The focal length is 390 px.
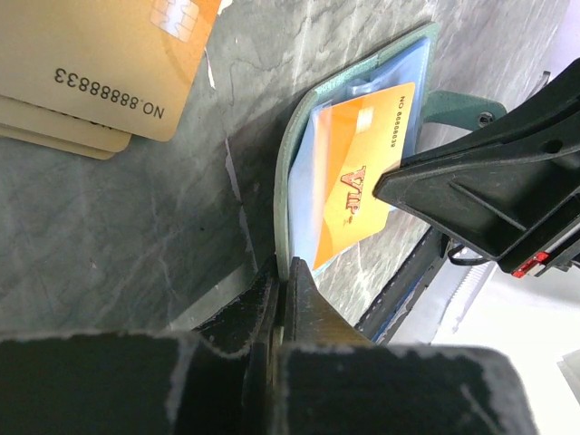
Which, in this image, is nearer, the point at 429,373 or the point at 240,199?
the point at 429,373

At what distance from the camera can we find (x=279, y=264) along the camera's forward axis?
128 mm

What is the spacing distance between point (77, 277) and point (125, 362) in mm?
76

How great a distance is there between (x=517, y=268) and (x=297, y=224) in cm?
12.5

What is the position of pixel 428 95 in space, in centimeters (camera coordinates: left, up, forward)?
(-8.3, 7.3, 23.2)

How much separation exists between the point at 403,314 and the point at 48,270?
0.38m

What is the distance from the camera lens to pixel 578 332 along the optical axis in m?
0.86

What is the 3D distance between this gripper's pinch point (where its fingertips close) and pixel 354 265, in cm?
11.5

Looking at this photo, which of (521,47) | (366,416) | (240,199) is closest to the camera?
(366,416)

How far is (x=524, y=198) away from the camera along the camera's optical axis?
192 millimetres

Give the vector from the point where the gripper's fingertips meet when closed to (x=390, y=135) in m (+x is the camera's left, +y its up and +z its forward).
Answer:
(-0.045, 0.055, 0.025)

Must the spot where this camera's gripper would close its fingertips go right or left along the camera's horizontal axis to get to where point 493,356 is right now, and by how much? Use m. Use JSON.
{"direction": "right", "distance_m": 0.018}

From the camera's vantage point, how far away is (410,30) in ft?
0.59

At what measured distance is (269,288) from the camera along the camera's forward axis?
107mm

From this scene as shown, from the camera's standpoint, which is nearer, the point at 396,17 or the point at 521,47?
the point at 396,17

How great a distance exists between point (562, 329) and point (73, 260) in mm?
1073

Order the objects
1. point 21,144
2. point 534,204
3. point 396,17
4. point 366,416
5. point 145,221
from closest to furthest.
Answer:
point 366,416, point 21,144, point 145,221, point 396,17, point 534,204

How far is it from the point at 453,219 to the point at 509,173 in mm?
35

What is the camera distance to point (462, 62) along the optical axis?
0.844 ft

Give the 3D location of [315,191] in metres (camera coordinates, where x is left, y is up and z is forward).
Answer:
(-0.011, 0.010, 0.159)

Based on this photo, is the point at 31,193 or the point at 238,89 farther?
the point at 238,89

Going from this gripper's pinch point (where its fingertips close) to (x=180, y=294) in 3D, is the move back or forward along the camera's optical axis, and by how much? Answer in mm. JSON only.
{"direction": "back", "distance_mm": 18}

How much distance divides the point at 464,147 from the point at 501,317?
0.89m

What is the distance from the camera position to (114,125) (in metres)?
0.09

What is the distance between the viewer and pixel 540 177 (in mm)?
185

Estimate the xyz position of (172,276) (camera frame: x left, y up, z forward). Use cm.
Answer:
(3.7, -1.9, 12.5)

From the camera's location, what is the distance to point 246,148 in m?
0.13
